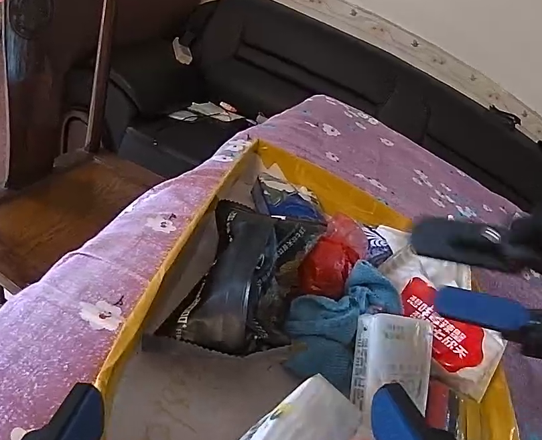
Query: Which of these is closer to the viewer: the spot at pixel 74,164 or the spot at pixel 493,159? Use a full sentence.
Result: For the spot at pixel 74,164 versus the spot at pixel 493,159, closer to the camera is the spot at pixel 74,164.
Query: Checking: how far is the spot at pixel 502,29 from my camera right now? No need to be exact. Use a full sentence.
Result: The depth at the spot at pixel 502,29 is 1480 mm.
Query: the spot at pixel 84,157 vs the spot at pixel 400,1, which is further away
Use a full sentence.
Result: From the camera's viewpoint, the farther of the spot at pixel 84,157 and the spot at pixel 400,1 is the spot at pixel 400,1.
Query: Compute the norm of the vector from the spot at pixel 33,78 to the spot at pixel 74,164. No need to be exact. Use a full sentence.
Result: Measured point to point, the spot at pixel 33,78 and the spot at pixel 74,164 are 230 mm apart.
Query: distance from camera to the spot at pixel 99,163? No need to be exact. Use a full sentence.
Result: The spot at pixel 99,163 has a depth from the camera of 829 mm.
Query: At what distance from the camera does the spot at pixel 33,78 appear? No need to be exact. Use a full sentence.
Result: The spot at pixel 33,78 lies at roughly 604 mm from the camera.
